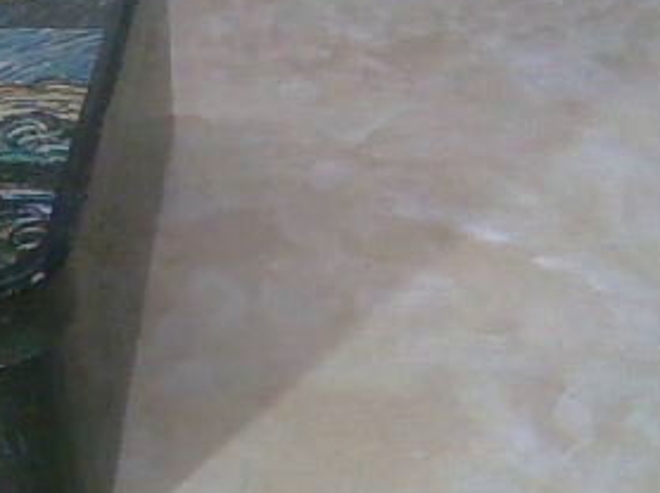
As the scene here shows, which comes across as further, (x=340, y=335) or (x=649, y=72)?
(x=649, y=72)

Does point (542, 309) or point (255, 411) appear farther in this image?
point (542, 309)

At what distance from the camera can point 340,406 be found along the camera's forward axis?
22.5 centimetres

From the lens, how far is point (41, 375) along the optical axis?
0.145 meters

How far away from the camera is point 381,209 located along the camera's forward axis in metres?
0.282

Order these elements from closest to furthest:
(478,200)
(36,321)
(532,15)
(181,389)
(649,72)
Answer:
(36,321)
(181,389)
(478,200)
(649,72)
(532,15)

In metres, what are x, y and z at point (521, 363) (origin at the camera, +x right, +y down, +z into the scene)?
(0.046, 0.029, 0.241)

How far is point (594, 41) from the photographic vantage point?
362 mm

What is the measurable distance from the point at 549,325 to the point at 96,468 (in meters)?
0.127

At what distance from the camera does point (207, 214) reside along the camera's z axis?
274 millimetres

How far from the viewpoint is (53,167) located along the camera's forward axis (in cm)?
14.9

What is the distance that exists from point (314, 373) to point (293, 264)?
0.039m

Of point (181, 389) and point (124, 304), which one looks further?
point (181, 389)

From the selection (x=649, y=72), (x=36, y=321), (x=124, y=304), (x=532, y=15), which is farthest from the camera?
(x=532, y=15)

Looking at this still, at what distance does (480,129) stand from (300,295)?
3.89 inches

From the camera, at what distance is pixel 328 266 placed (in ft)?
0.857

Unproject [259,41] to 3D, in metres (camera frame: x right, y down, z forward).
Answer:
(-0.027, -0.076, 0.351)

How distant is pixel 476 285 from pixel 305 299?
0.151 feet

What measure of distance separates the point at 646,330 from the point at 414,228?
0.066 metres

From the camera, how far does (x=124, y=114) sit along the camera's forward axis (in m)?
0.185

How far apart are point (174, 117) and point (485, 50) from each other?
11.8cm

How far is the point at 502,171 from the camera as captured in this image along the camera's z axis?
299 millimetres

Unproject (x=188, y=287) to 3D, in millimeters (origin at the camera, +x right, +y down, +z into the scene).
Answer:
(-38, 11, 251)
